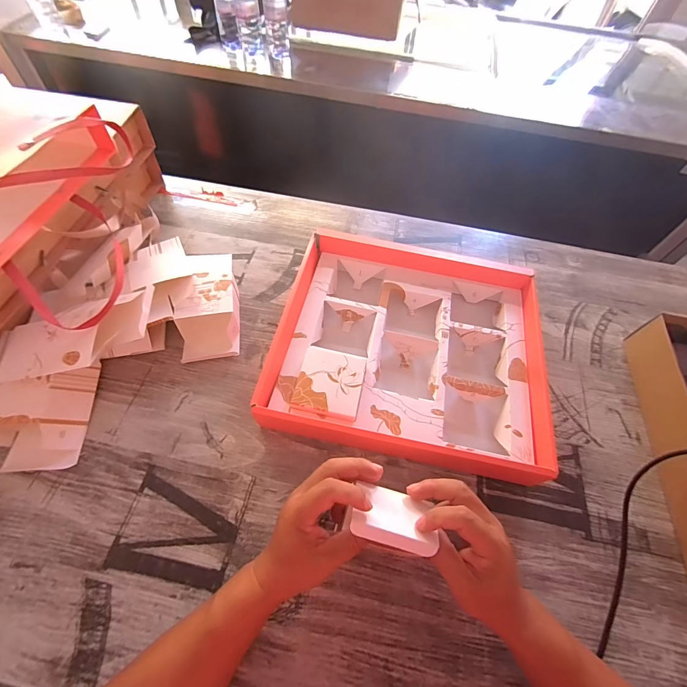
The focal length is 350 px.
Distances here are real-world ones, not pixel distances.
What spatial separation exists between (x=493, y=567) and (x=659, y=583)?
27.7 cm

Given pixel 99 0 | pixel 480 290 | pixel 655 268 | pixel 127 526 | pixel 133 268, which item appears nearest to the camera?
pixel 127 526

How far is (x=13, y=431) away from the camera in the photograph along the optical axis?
0.449m

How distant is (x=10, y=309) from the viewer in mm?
489

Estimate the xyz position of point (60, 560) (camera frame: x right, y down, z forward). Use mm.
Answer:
(-318, 244, 392)

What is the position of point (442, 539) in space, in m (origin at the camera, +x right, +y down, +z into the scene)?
(0.095, 0.187, 0.332)

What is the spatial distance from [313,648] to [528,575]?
25.9 centimetres

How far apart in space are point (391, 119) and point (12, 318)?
1.507 m

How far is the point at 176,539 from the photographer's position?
1.339 ft

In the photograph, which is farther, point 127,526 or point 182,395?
point 182,395

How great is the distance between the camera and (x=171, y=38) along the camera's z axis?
3.166ft

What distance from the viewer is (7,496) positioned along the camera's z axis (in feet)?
1.386

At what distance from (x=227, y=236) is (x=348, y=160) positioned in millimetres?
1279

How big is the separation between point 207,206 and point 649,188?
1.173 metres

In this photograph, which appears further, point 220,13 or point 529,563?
point 220,13

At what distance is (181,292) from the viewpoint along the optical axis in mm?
535

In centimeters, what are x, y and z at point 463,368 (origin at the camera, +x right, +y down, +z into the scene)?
(19.3, 4.0, 56.2)

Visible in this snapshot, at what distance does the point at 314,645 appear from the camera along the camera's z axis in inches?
14.47

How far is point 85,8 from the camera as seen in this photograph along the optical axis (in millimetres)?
1003

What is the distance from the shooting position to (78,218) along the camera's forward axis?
0.574 meters

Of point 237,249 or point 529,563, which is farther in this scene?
point 237,249

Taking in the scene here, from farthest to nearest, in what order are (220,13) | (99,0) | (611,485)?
(99,0) > (220,13) > (611,485)

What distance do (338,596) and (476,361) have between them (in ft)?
1.234
